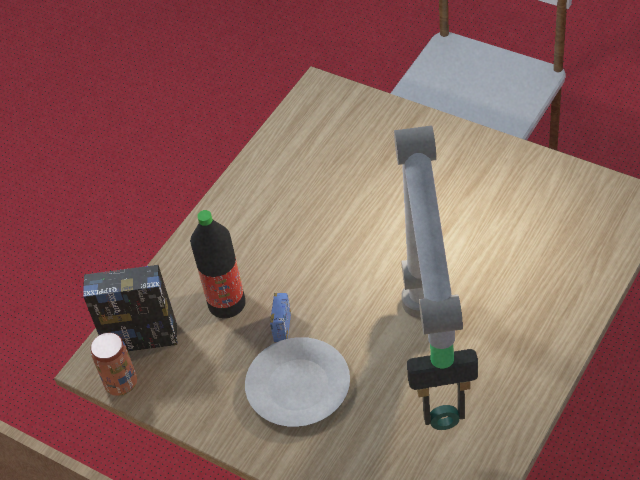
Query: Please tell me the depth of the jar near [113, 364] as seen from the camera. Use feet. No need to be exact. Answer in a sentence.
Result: It's 9 feet away.
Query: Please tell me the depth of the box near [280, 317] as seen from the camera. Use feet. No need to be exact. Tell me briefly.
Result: 9 feet from the camera.
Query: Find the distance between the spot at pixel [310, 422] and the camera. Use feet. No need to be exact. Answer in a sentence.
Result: The depth is 9 feet.
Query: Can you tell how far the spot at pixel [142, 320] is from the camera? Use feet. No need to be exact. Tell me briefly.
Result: 9 feet, roughly.
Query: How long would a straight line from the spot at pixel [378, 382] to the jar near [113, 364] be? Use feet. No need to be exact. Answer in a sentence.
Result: I'd say 2 feet.
